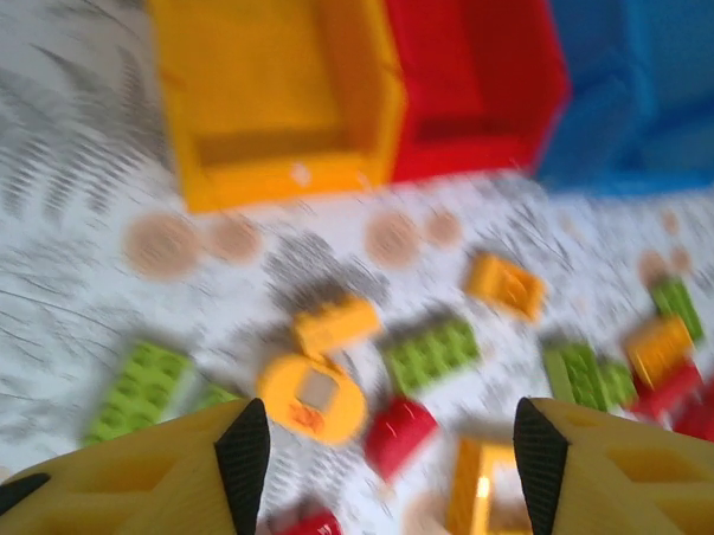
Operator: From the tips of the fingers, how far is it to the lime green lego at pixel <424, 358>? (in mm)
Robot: 214 mm
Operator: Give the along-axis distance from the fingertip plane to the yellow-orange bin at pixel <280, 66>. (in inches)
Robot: 10.2 in
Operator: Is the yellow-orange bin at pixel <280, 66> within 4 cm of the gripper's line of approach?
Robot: no
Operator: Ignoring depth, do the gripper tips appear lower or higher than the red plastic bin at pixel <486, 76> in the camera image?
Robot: lower
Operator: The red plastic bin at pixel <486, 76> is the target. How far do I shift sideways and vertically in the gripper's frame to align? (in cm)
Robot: right: 7.6 cm and up: 3.9 cm
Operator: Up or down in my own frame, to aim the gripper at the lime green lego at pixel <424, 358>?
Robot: down
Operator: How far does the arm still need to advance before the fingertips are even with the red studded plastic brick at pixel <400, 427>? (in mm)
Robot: 138 mm
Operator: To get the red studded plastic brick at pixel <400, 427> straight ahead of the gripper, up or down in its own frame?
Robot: down
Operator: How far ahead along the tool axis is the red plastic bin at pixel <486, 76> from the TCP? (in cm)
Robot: 30.7 cm
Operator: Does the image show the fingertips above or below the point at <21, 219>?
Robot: below
